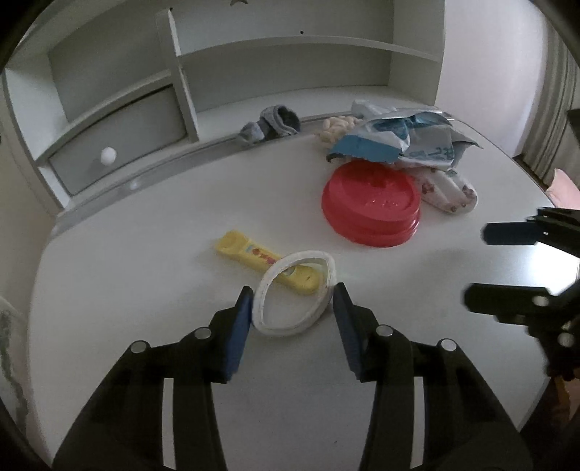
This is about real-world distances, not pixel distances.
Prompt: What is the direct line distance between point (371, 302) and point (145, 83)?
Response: The straight-line distance between point (371, 302) and point (145, 83) is 33 cm.

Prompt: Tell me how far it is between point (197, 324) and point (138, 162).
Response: The 3D distance between point (197, 324) and point (138, 162) comes to 25 cm.

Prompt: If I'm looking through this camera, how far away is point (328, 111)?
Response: The distance between the lens and point (328, 111) is 30 cm.

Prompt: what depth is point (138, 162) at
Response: Looking through the camera, point (138, 162) is about 24 cm away.

